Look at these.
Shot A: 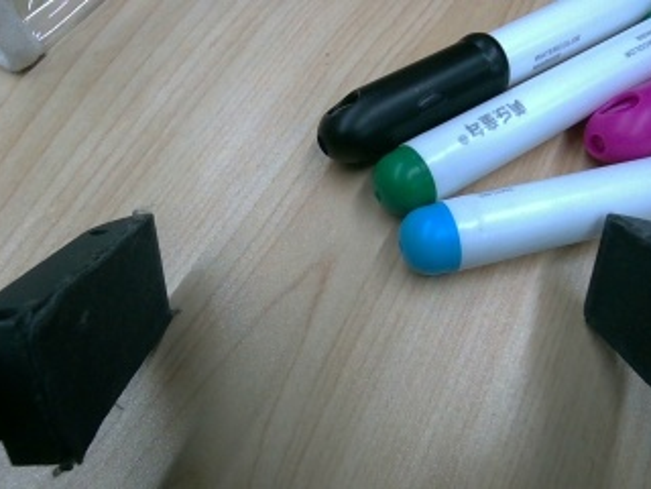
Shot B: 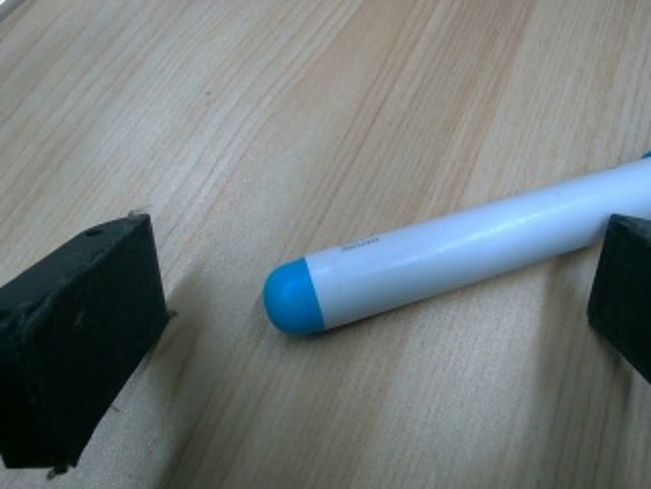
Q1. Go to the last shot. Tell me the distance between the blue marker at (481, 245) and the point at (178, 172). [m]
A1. 0.073

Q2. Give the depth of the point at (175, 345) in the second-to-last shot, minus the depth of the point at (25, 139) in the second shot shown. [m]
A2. -0.020

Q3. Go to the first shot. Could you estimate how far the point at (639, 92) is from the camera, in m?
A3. 0.097

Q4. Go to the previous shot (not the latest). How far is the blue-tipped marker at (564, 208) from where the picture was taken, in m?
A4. 0.088

